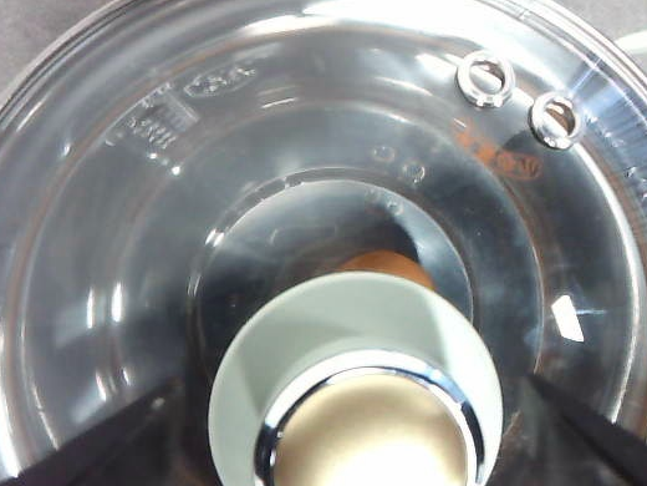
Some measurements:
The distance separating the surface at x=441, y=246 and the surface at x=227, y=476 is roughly sixteen centimetres.
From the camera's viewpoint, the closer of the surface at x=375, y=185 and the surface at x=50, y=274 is the surface at x=50, y=274.
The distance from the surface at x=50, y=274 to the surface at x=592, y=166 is eighteen centimetres.
